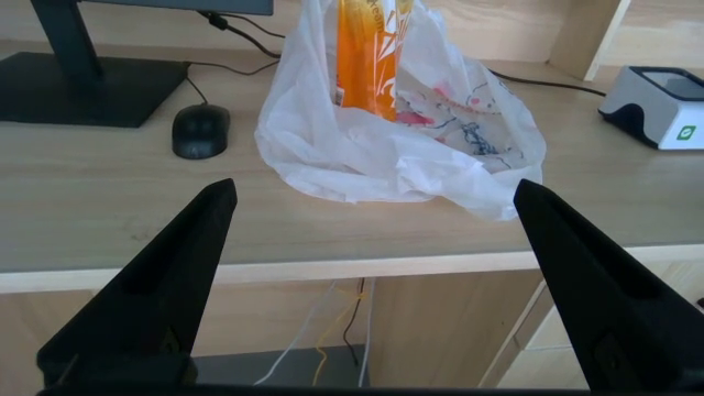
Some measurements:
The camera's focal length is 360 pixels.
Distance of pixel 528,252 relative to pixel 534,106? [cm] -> 32.7
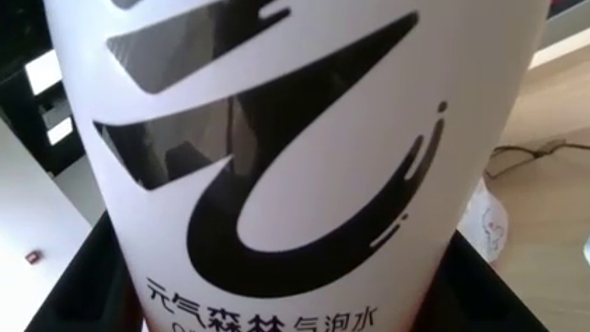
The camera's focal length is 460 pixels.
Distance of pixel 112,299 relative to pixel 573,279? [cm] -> 52.5
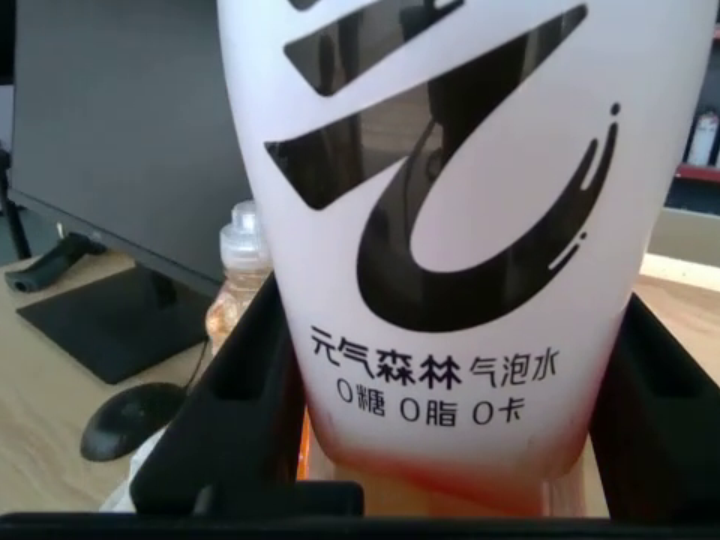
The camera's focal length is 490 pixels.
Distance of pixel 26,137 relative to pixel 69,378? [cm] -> 32.8
